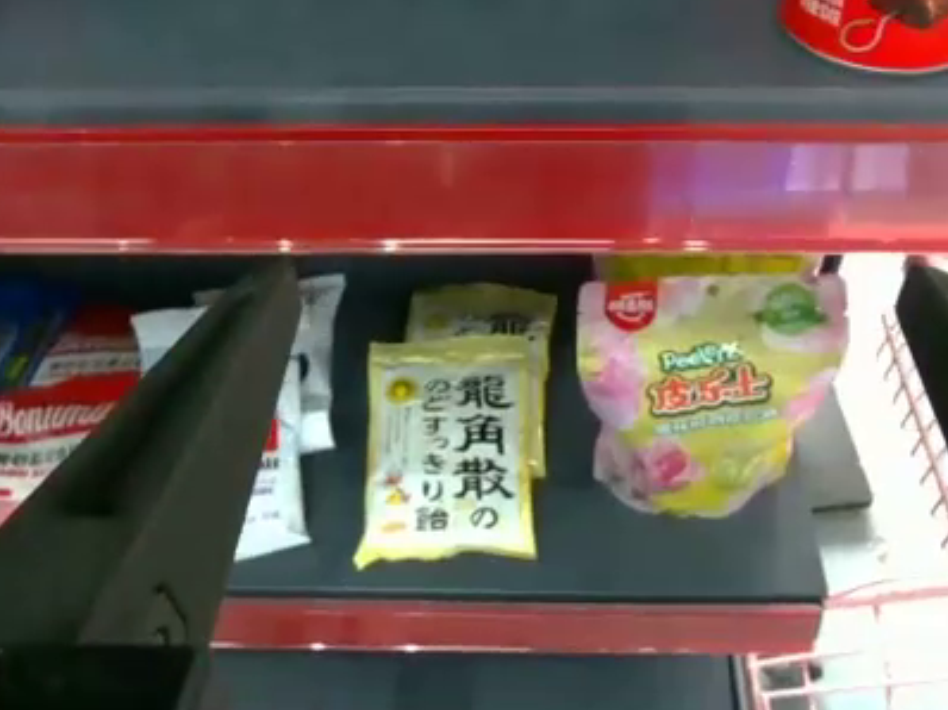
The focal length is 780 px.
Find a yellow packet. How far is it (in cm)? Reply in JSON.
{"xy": [451, 387], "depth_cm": 63.7}
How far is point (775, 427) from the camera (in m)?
0.530
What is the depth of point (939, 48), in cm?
23.3
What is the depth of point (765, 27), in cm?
25.7
